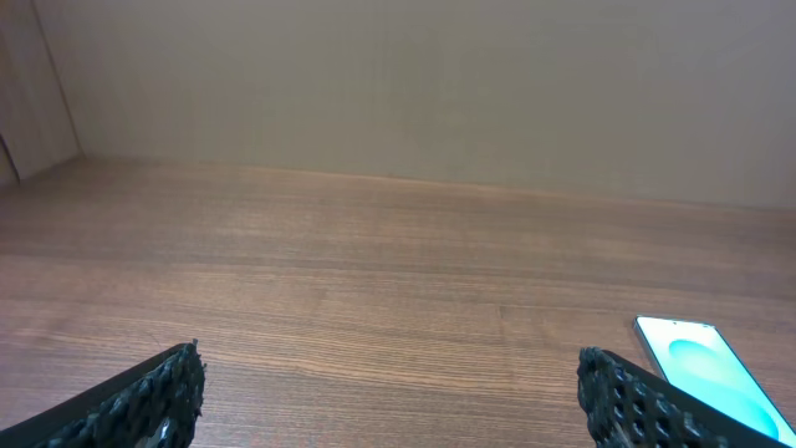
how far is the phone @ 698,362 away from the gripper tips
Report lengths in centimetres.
Looks like 34.3 centimetres.
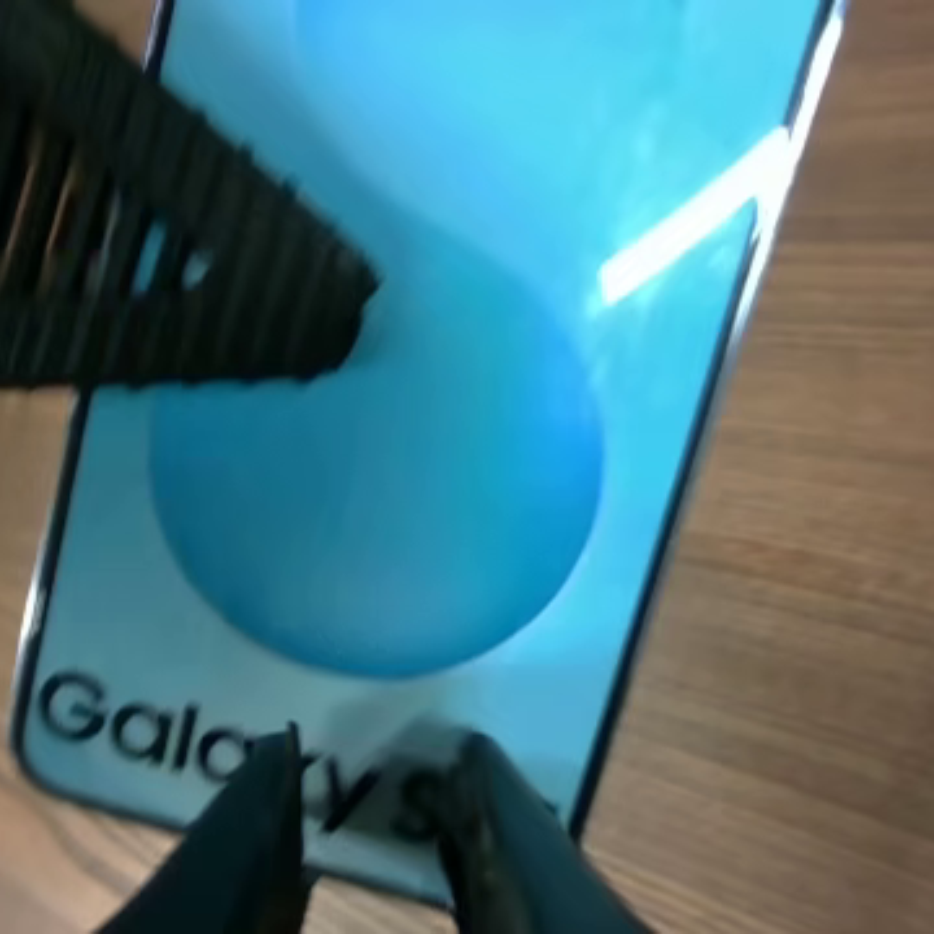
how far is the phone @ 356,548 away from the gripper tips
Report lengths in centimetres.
Looks like 2.5 centimetres.
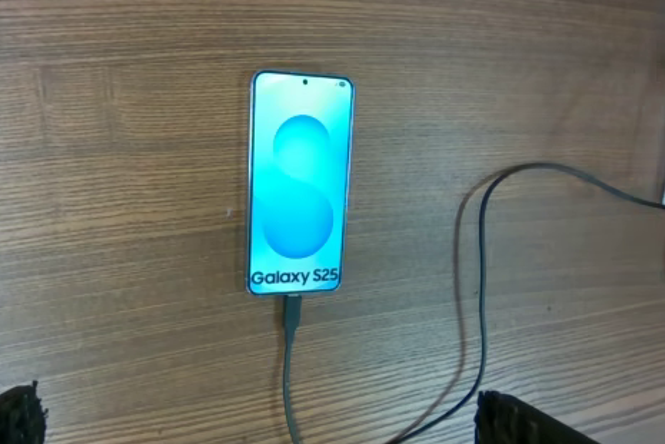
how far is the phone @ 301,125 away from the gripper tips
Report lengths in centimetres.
Looks like 23.7 centimetres.
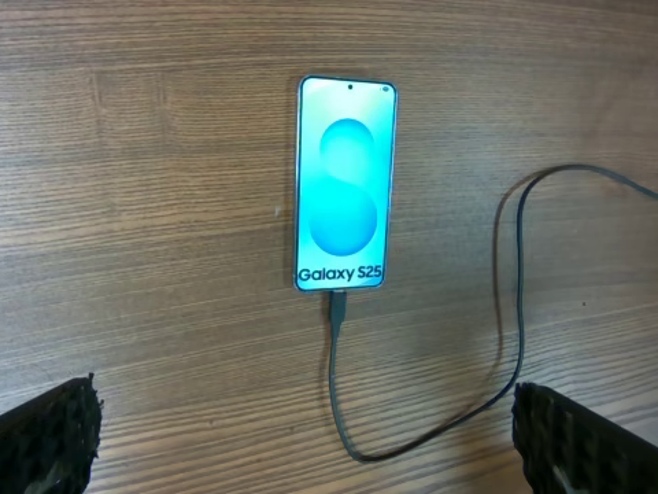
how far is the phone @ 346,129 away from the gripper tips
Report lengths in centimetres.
Looks like 23.6 centimetres.
